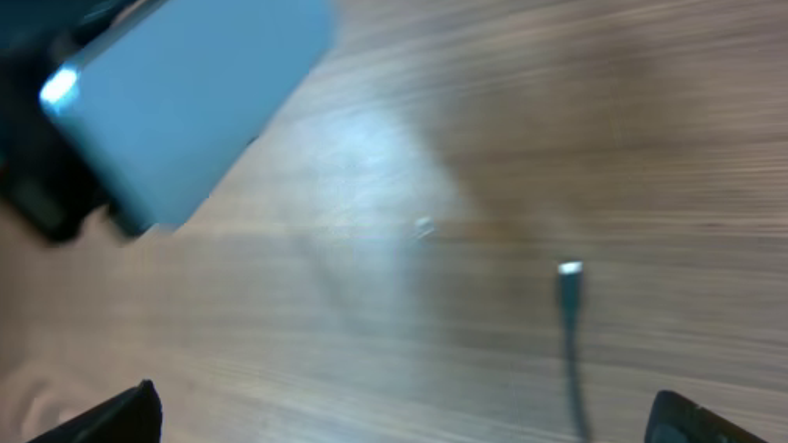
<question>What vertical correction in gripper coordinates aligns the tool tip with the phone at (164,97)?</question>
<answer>up: 40 millimetres</answer>
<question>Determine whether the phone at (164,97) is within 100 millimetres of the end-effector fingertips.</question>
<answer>nope</answer>
